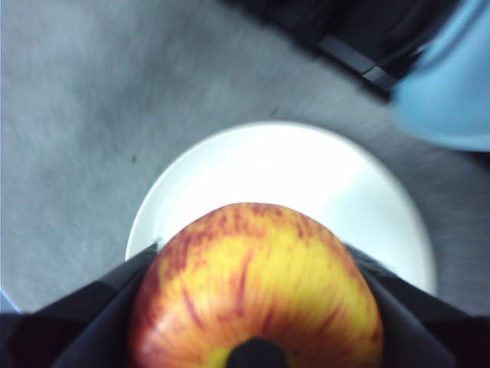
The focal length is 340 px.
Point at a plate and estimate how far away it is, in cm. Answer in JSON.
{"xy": [303, 168], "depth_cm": 24.9}
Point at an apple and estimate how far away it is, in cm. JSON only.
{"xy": [254, 270], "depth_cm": 7.6}
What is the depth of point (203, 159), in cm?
25.1
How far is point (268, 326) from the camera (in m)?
0.074
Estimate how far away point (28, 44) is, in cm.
31.8
